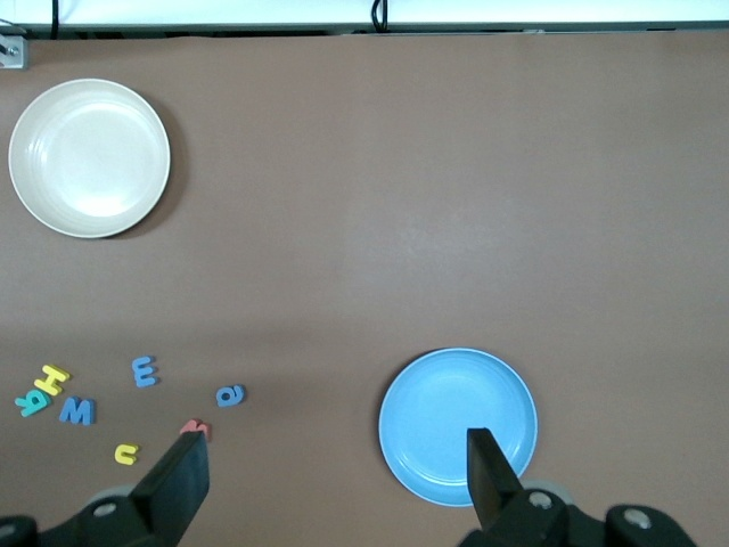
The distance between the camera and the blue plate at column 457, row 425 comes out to 564 millimetres.
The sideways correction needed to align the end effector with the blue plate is 130 millimetres to the right.
